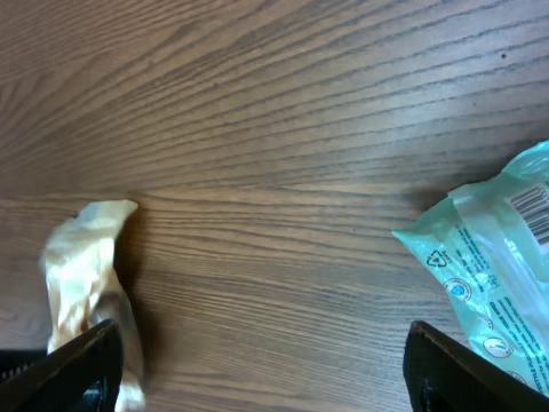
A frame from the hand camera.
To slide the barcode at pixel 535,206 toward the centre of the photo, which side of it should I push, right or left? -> Right
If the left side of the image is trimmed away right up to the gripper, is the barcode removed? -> No
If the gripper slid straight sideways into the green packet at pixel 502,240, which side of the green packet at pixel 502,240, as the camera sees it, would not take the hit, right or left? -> Right
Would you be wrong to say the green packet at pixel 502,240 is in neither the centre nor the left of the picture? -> No
